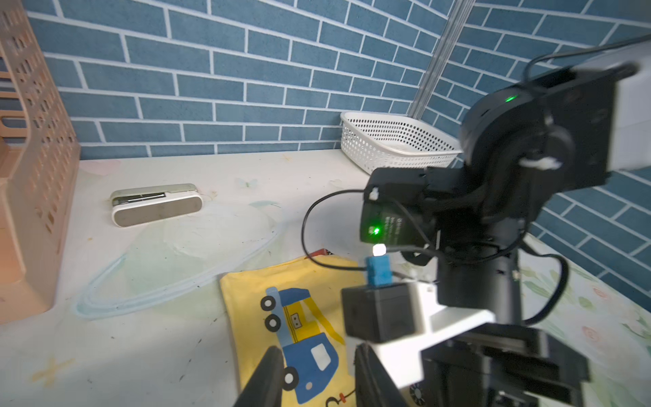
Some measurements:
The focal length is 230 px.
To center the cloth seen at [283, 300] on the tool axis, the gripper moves 4.1 centimetres left and 11.6 centimetres down.
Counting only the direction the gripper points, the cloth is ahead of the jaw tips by 13.8 centimetres.
